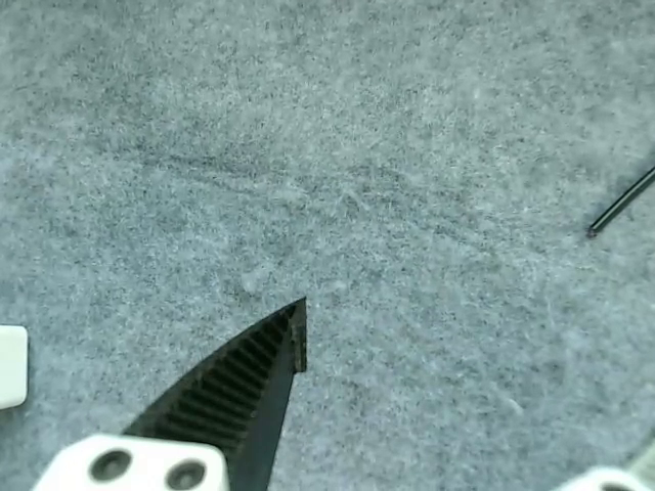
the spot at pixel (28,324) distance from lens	18cm
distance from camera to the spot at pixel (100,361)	17cm
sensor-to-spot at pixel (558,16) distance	17cm
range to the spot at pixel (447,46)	18cm
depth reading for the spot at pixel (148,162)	18cm
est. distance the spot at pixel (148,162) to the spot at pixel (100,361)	8cm
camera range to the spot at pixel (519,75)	17cm
